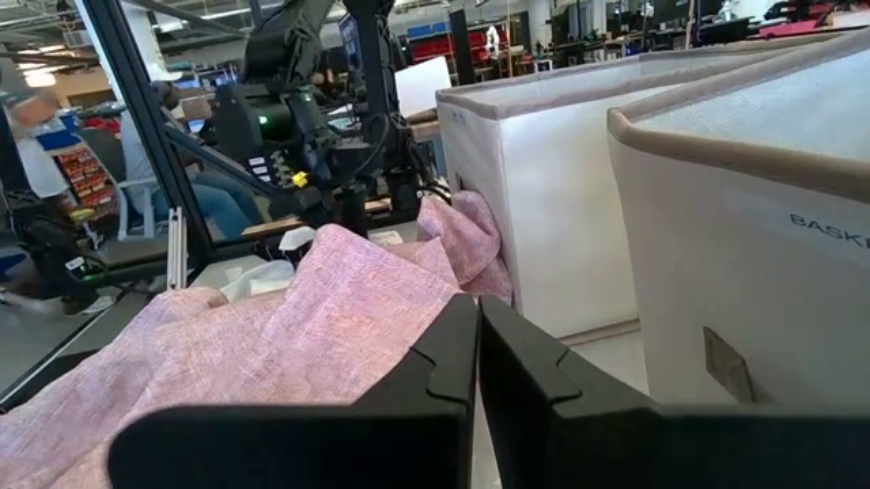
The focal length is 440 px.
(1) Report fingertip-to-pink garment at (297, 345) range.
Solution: roughly 8.0 inches
